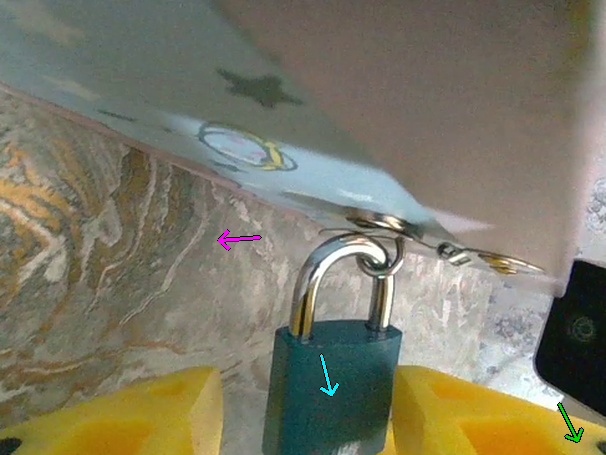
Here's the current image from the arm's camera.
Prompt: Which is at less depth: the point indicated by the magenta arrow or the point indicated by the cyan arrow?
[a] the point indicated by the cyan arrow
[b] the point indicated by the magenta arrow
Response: a

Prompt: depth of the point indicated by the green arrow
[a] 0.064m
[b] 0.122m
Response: a

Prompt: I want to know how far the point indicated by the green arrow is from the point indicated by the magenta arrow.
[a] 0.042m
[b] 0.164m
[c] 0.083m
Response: c

